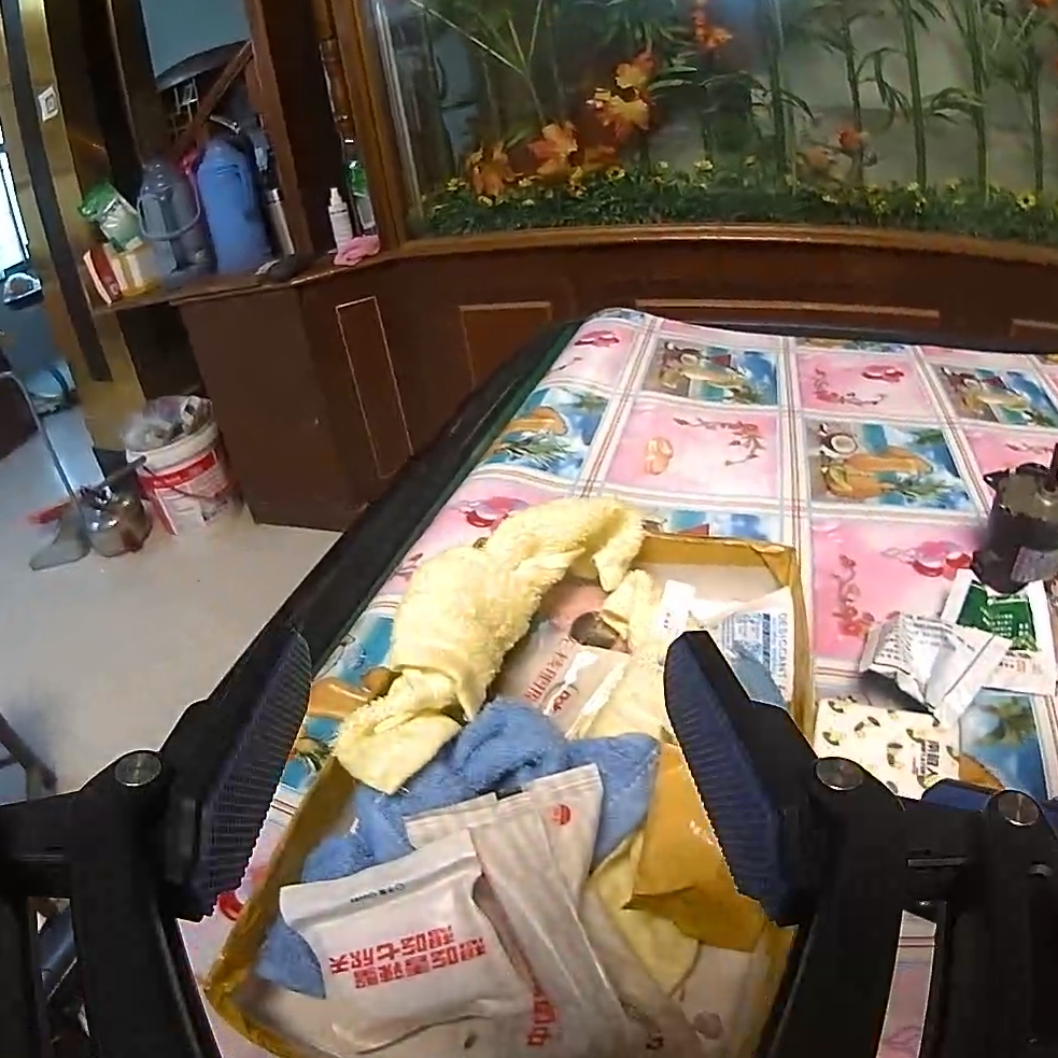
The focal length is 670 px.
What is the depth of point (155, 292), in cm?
163.6
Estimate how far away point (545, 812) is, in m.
0.220
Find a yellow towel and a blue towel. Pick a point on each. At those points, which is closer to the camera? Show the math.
Yellow towel: at (471, 601), depth ~ 28.6 cm
Blue towel: at (507, 746), depth ~ 24.5 cm
Compare the depths: 24.5 < 28.6
Answer: blue towel
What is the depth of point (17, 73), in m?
1.423
